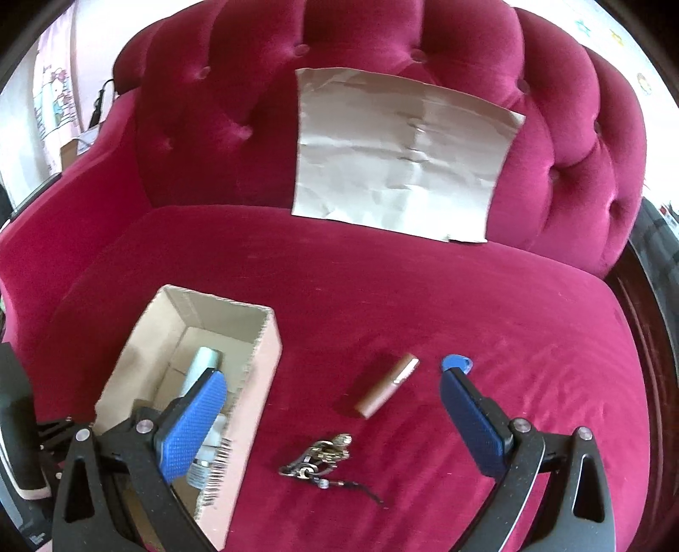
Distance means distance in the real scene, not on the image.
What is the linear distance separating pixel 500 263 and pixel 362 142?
271 millimetres

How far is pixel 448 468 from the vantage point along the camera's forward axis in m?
0.179

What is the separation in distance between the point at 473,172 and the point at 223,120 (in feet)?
1.381

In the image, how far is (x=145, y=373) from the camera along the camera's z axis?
194 millimetres

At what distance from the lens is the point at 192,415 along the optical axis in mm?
76

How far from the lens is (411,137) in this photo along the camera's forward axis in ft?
1.002

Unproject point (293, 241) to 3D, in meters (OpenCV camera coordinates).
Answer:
(-0.060, -0.075, 0.359)

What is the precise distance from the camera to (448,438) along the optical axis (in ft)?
0.645

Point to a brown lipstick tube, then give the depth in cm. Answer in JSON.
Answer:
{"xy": [386, 384], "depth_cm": 21.8}

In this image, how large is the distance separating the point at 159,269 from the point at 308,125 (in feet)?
1.004

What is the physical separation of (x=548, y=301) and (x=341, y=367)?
1.035 feet

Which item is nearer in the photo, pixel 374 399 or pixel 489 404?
pixel 489 404

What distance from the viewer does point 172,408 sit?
7.6cm

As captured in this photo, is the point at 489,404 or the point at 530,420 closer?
the point at 489,404

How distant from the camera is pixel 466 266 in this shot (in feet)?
1.083

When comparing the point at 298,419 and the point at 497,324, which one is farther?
the point at 497,324

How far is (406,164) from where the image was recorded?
0.339 metres

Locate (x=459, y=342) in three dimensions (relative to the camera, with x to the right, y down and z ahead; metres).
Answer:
(0.134, 0.052, 0.257)

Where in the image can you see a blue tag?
[456,364]
